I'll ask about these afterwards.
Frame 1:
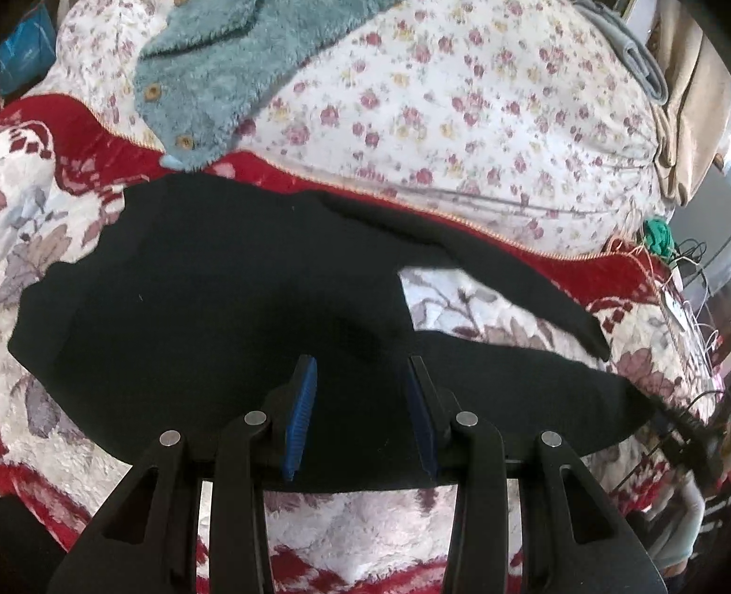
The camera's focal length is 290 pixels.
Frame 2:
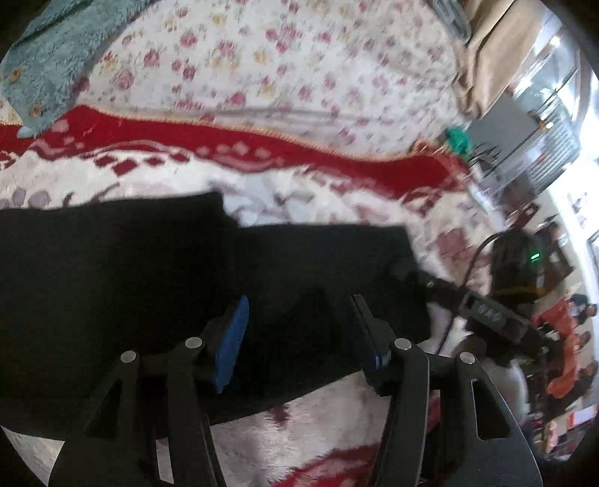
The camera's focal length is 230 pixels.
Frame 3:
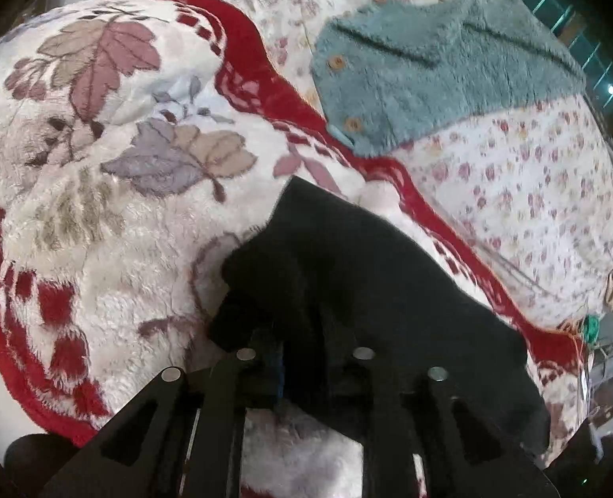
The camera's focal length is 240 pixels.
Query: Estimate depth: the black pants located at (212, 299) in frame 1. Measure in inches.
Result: 7.4 inches
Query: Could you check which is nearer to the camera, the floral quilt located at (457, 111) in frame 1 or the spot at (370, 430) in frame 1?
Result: The spot at (370, 430) in frame 1
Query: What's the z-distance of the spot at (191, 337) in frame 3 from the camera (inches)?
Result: 4.2 inches
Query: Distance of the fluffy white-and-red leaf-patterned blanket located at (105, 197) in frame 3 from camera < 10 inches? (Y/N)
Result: Y
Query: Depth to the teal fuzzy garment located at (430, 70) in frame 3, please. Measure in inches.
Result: 11.3 inches
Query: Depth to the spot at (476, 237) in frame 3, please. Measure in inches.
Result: 15.2 inches
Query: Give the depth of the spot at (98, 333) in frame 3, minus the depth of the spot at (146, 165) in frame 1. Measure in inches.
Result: -8.1 inches
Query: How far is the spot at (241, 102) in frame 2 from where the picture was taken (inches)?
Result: 12.0 inches
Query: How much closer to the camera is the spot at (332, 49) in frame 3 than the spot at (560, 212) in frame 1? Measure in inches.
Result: 5.3 inches
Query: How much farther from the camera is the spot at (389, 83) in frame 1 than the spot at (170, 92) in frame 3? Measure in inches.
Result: 5.1 inches
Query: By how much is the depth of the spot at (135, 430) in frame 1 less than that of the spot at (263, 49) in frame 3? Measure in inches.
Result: 7.3 inches
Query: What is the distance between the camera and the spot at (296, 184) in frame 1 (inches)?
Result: 14.1 inches
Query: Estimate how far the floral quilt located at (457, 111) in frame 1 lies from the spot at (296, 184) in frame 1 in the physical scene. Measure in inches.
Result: 10.4 inches
